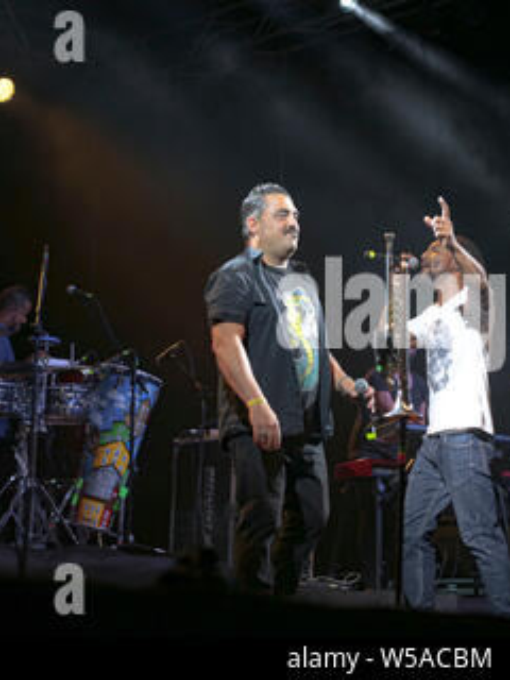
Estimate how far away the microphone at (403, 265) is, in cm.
476.6
